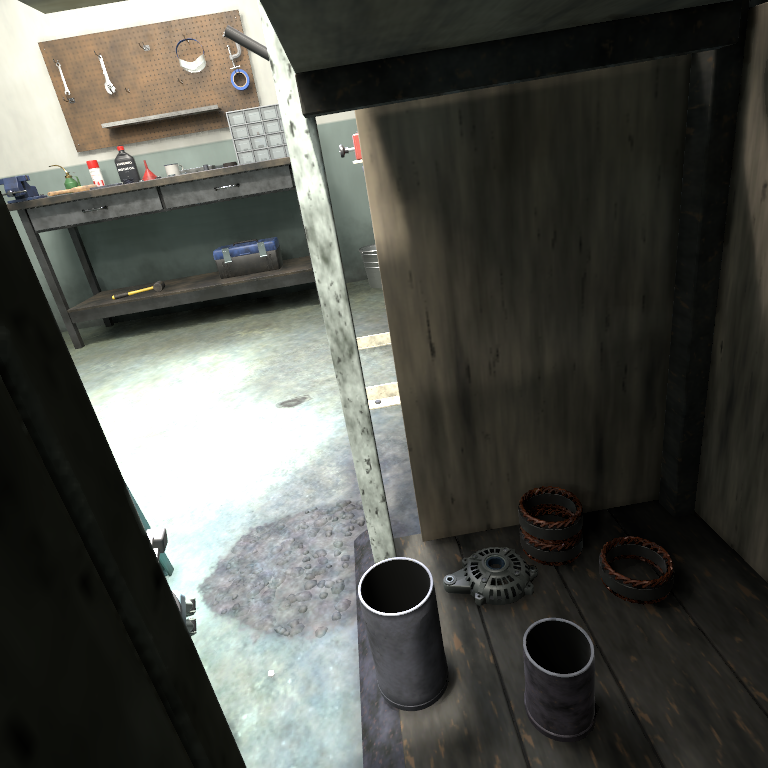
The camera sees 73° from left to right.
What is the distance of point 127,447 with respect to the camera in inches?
73.48

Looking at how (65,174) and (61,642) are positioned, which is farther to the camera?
(65,174)

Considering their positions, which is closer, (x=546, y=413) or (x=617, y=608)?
(x=617, y=608)

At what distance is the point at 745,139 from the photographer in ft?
2.547

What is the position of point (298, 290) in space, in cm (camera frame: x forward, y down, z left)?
(379.0, -68.3, 62.5)

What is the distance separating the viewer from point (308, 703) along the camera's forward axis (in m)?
0.870

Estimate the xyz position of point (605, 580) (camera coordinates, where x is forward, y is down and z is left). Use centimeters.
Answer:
(92.9, 35.2, -39.7)

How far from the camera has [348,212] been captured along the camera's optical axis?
11.827 feet

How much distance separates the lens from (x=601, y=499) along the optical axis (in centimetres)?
111.8

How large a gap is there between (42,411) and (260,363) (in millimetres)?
2453

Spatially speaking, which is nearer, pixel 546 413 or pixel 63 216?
pixel 546 413

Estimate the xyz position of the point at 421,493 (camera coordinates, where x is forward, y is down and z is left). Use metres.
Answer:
(1.074, 0.227, -0.078)

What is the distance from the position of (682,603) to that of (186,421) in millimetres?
1700

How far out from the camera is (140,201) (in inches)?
116.21

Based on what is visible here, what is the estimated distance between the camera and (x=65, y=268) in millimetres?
3599

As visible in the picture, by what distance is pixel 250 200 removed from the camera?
11.558ft

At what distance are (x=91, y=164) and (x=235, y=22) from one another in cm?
123.7

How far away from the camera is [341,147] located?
1.449 m

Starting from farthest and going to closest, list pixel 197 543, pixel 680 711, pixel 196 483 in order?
pixel 196 483 → pixel 197 543 → pixel 680 711

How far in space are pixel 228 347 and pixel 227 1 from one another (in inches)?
82.59

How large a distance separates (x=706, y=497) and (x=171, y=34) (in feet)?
11.969

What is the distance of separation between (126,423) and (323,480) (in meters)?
1.044

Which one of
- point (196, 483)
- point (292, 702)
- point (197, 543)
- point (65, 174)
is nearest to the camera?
point (292, 702)
